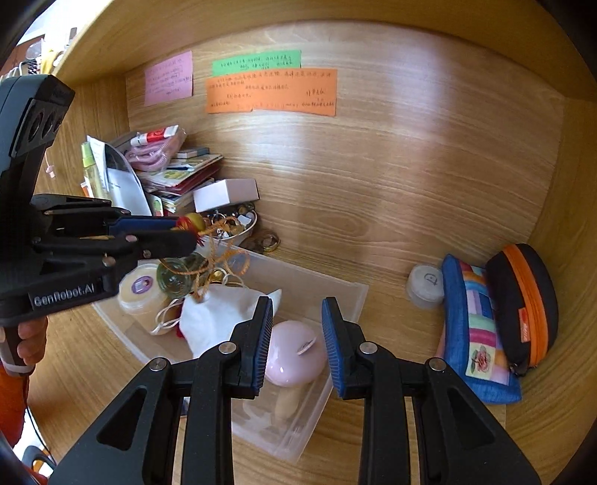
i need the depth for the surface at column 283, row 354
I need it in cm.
Approximately 17.9 cm.

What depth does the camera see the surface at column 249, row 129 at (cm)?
Somewhere near 30.6 cm.

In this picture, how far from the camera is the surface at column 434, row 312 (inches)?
It's roughly 10.7 in from the lens.

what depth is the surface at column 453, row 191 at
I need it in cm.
24.0 cm, roughly.

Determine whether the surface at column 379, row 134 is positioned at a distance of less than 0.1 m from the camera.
No.

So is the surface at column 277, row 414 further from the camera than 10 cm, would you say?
Yes.

